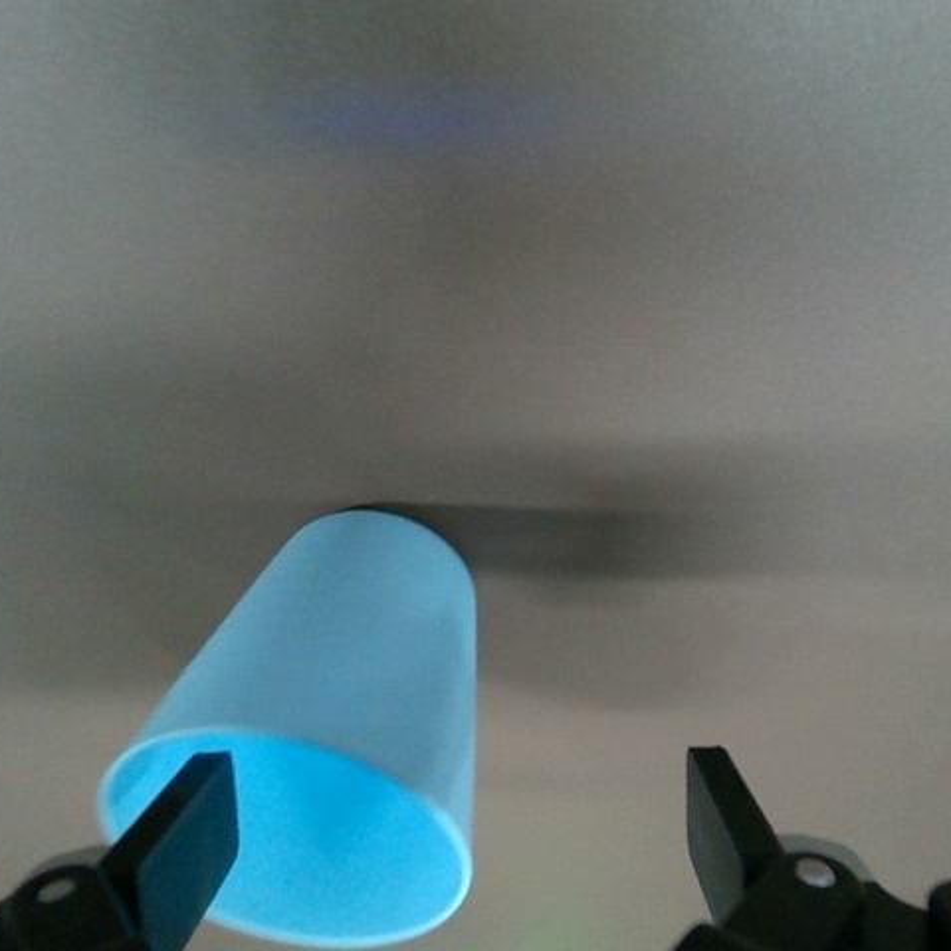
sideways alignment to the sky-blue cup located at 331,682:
25 millimetres to the left
